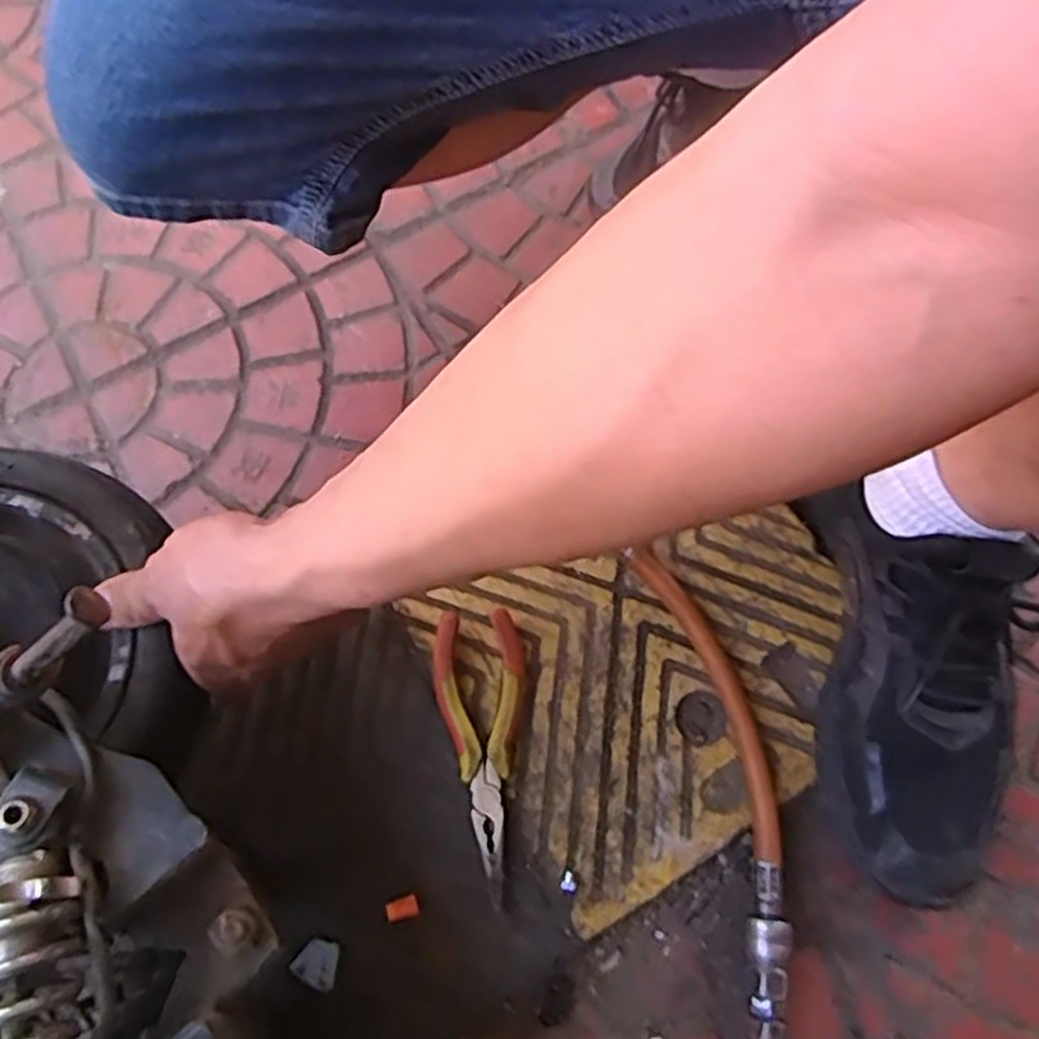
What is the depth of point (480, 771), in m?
0.466
